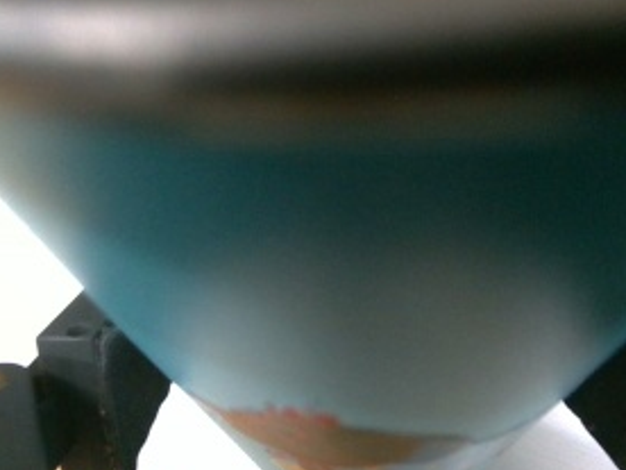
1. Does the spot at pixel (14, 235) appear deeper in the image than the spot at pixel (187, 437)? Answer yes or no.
Yes.
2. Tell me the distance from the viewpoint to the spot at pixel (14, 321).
18.2 cm.
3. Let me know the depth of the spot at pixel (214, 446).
15.3 cm.
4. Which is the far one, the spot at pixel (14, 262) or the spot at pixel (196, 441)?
The spot at pixel (14, 262).
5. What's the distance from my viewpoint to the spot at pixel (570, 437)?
15.6 cm.
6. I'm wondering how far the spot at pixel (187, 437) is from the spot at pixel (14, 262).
10.8 cm.
